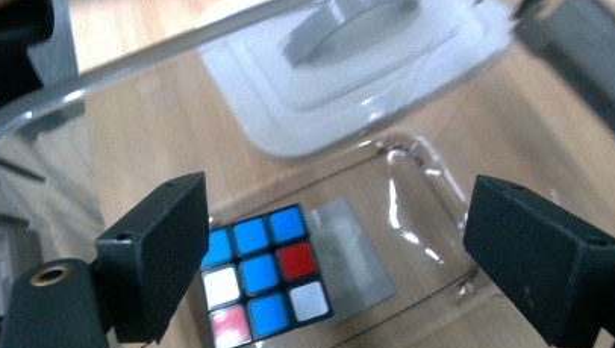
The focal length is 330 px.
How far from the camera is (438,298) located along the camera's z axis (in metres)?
0.204

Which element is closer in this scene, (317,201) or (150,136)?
(317,201)

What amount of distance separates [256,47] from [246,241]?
0.608 ft

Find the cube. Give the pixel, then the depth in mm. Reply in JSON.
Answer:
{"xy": [262, 276], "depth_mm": 153}

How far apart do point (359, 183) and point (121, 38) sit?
9.71 inches

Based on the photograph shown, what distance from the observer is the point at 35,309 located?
0.050 meters

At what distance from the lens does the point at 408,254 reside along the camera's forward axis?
0.214 metres

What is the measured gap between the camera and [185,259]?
0.256 feet

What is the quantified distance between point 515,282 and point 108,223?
24.2 cm

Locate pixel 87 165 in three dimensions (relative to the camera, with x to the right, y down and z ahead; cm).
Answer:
(-16.5, -0.6, 24.4)

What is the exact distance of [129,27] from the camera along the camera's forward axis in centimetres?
29.5

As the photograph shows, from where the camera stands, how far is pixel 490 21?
0.928 ft

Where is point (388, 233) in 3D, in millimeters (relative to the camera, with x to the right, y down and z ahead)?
(54, 40, 220)

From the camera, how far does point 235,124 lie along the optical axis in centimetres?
25.3

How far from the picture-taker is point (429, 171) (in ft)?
0.770

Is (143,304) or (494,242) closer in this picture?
(143,304)

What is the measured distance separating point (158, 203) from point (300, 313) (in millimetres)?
97

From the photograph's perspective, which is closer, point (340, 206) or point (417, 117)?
point (340, 206)
